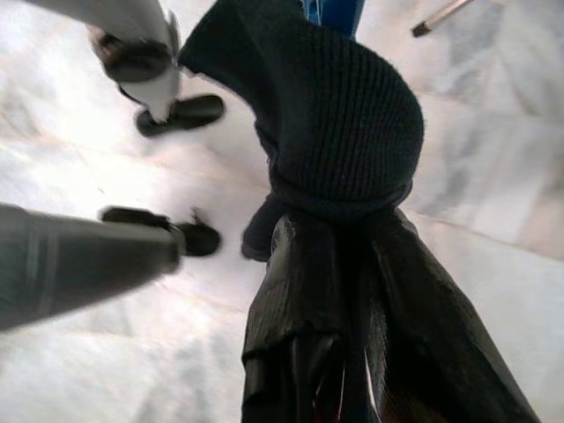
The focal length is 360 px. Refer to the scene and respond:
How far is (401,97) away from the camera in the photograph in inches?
2.83

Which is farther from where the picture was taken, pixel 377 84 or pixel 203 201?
pixel 203 201

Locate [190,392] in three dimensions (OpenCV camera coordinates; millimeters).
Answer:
(-190, 378, 726)

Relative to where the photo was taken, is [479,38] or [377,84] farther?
[479,38]

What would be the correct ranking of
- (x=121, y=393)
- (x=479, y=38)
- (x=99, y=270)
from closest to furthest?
(x=99, y=270) < (x=121, y=393) < (x=479, y=38)

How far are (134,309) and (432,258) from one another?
30.03 inches

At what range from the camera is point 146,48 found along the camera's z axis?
381mm

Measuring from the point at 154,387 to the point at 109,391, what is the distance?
0.089m

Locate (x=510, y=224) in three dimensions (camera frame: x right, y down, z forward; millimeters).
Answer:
(532, 38, 831)

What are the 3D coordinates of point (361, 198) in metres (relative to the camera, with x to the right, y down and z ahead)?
(0.016, -0.002, 0.074)

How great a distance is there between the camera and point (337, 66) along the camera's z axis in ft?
0.219

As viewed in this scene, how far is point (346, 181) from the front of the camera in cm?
7.3

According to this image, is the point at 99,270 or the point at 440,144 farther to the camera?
the point at 440,144

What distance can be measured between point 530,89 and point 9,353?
1.293 m

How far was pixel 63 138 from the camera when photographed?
732 mm

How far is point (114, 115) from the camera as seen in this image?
0.745 metres

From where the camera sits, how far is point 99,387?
2.337ft

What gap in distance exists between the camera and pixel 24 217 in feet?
0.713

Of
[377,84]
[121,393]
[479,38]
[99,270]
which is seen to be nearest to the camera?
[377,84]

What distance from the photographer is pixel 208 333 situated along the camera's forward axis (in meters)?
0.733

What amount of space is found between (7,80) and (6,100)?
0.042 m

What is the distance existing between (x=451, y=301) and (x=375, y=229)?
0.71 inches
